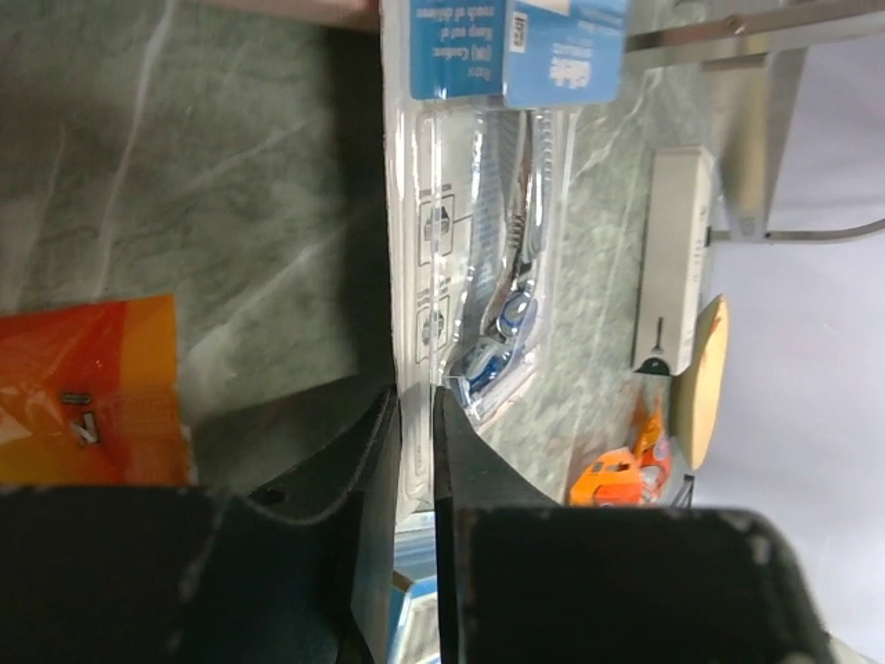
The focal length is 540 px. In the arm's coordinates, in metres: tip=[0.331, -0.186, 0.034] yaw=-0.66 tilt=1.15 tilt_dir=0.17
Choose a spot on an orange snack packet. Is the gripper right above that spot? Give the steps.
Orange snack packet: at (87, 372)
Where the gripper would land: (353, 387)
Error right in the picture ≈ -0.081 m
Error up in the picture ≈ 0.022 m
Picture right, in the arm's axes = (cos(yaw), sin(yaw)) = (cos(-0.66), sin(-0.66)) = (0.790, -0.613)
Picture up, in the arm's axes = (-sin(yaw), cos(yaw)) = (0.613, 0.790)
Move = error right × picture right + error up × picture up = -0.081 × (0.790, -0.613) + 0.022 × (0.613, 0.790) = (-0.051, 0.067) m
Target = tip + move = (0.331, -0.186) + (-0.051, 0.067) = (0.280, -0.119) m
Distance to move = √((-0.051)² + 0.067²) = 0.084 m
Lined up (within 0.02 m)? 0.084 ≥ 0.02, so no
